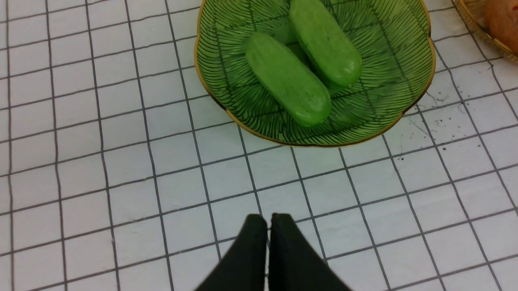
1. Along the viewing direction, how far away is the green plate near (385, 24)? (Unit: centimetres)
41.8cm.
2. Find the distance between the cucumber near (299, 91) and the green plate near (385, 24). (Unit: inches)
6.1in.
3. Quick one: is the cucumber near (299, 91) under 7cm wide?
Yep.
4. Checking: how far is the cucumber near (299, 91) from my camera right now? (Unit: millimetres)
346mm.
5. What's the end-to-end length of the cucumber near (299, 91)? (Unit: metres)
0.115m.
